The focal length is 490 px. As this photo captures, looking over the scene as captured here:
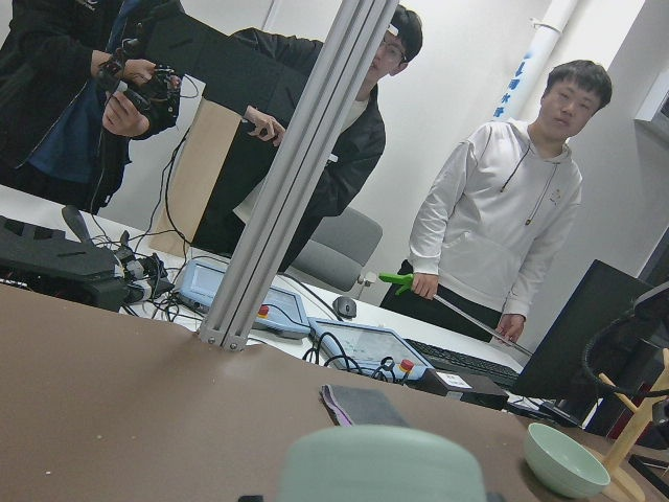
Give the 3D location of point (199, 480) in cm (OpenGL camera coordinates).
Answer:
(-12.8, -21.3, -45.6)

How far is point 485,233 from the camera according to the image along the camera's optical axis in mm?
1761

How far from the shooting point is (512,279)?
1834 millimetres

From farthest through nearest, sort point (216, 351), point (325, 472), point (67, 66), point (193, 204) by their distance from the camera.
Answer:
point (67, 66)
point (193, 204)
point (216, 351)
point (325, 472)

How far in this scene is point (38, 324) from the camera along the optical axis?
0.566m

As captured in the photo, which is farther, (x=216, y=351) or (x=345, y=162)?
(x=345, y=162)

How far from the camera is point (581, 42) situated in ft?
7.793

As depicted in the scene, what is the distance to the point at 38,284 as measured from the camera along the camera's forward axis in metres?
0.695

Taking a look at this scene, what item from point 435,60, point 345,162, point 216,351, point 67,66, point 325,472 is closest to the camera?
point 325,472

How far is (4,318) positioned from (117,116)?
36.92 inches

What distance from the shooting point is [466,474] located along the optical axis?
0.135m

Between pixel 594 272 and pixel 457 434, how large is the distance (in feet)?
1.393

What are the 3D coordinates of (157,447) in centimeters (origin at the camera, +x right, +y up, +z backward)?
(-17.3, -18.8, -47.2)

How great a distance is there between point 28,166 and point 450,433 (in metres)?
1.380

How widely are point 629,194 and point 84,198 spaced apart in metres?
2.529

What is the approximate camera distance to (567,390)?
43.48 inches

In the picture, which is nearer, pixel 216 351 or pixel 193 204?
pixel 216 351

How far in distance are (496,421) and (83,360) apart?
70.6 centimetres

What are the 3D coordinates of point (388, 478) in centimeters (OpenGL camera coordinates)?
(1.4, -5.9, -12.8)

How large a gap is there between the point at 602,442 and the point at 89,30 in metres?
1.668

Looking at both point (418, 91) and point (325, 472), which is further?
point (418, 91)

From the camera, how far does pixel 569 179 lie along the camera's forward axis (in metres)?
1.777

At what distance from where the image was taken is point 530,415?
118.9cm
